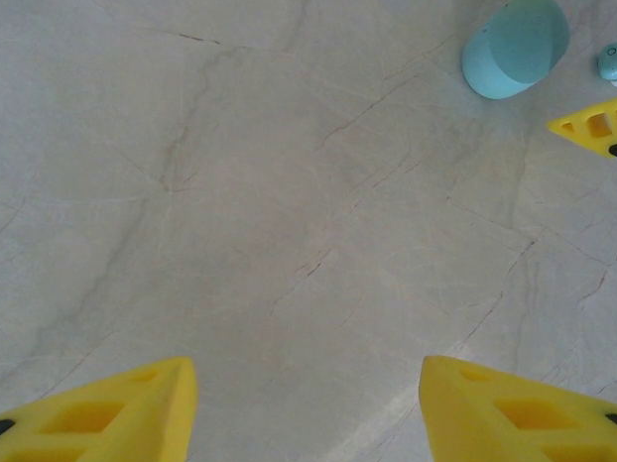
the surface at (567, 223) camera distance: 22.2 centimeters
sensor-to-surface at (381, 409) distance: 17.7 centimeters
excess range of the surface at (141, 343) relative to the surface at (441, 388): 7.2 centimeters
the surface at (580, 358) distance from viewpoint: 21.5 centimeters
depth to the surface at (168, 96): 16.4 centimeters
